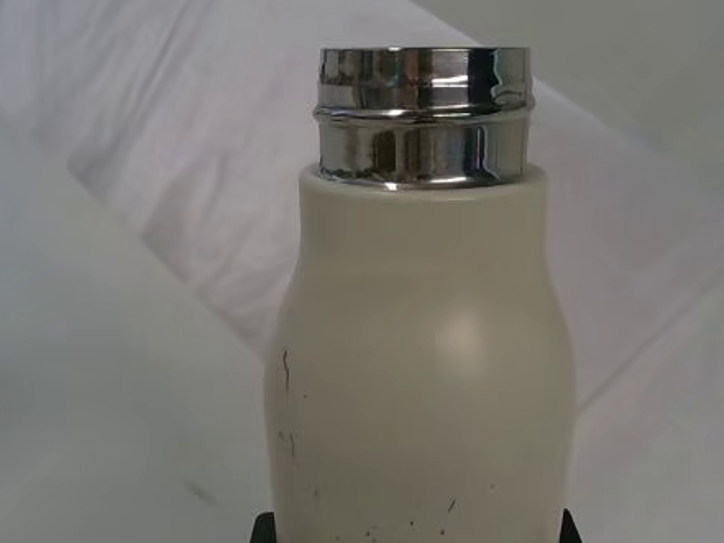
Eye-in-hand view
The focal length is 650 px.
farther from camera: the thermos at <421, 409> or point <59, 253>?

point <59, 253>

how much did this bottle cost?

i can't tell the price from a photo.

How far back from the lens is point <667, 241>?

458 millimetres

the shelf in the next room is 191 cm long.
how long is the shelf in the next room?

191 cm

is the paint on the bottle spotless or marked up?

marked up with dark scuffs

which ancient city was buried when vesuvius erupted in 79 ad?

pompeii was buried by that eruption, along with nearby herculaneum.

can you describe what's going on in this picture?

a cream bottle with a shiny silver top fills the middle of the view. behind it are pale, whitish surfaces, some of them wrinkled like cloth. two dark tips poke in at the bottom edge, on either side of the bottle.

